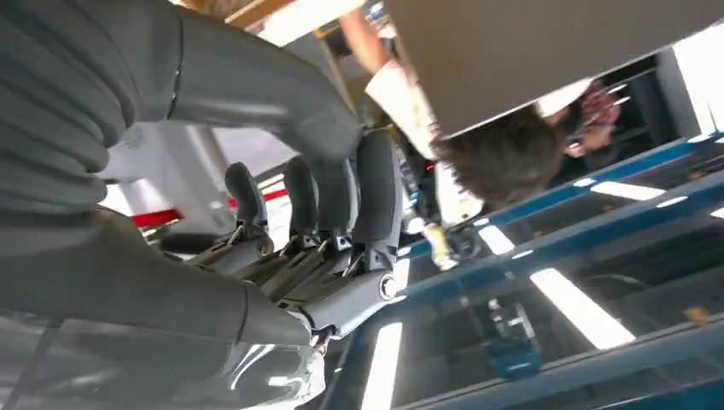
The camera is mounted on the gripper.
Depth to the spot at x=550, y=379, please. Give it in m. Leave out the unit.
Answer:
2.270
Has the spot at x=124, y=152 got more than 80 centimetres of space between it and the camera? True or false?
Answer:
True.
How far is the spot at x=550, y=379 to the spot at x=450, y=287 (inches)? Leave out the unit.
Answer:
75.9
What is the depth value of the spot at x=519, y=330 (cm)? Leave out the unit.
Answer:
213.3
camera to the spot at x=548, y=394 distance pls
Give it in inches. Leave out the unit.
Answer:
89.9
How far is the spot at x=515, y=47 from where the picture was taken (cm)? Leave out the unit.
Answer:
33.0
